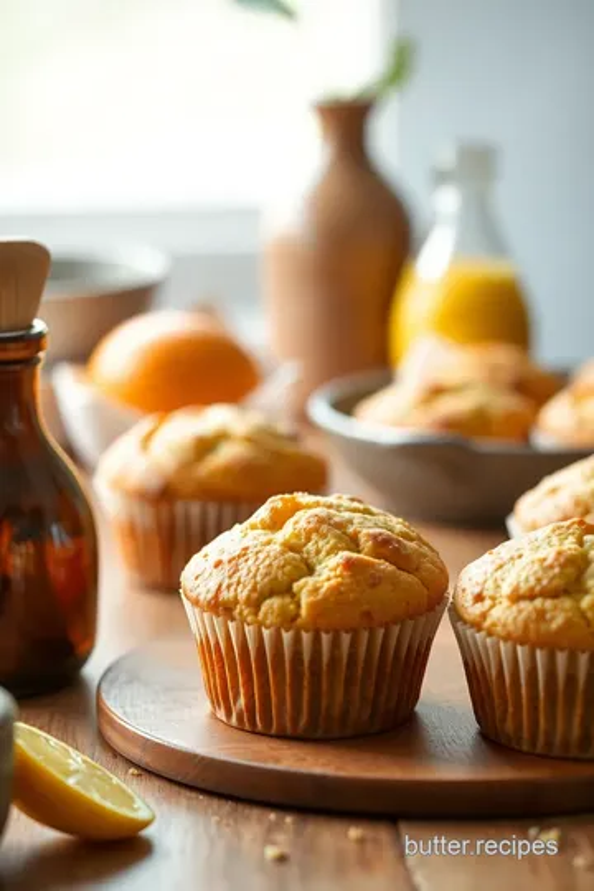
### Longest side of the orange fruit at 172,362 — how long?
7.2 centimeters.

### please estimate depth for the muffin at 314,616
73.0 centimeters.

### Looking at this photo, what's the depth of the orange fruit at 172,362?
104.9 centimeters.

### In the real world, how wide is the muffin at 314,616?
7.4 centimeters.

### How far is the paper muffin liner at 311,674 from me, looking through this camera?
73.6 centimeters.

